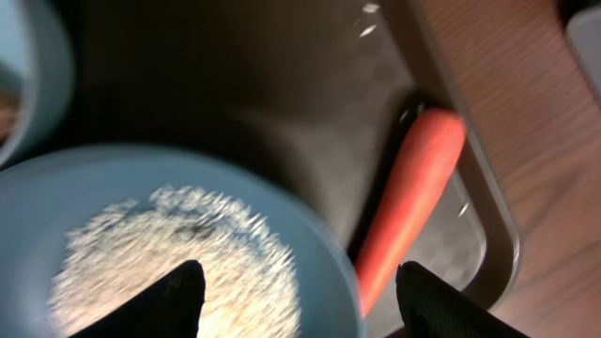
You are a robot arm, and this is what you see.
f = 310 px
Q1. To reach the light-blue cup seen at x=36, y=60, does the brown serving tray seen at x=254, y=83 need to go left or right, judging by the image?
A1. left

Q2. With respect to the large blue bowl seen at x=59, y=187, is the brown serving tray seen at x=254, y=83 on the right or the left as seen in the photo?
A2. right

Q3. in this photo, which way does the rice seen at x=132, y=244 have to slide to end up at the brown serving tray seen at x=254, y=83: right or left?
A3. right

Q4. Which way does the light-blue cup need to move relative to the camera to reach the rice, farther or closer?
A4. farther

